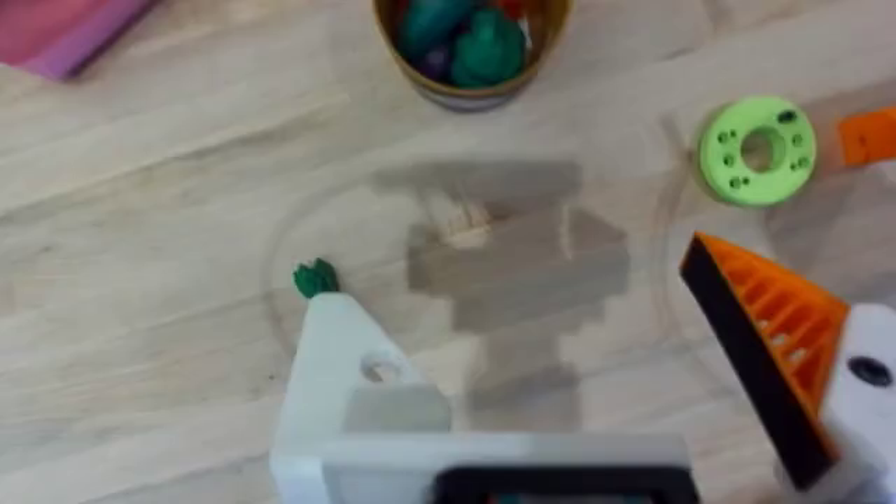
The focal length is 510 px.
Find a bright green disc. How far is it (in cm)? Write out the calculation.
Position in the image: (766, 116)
Endpoints: (700, 151), (815, 151)
Apparent size = 815 - 700 = 115 px
Actual size ≈ 9.3 cm
Distance = focal length * actual size / apparent size = 510 * 9.3 / 115 = 41.2 cm
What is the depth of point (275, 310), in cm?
46.4
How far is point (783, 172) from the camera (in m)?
0.433
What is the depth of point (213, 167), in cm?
47.4
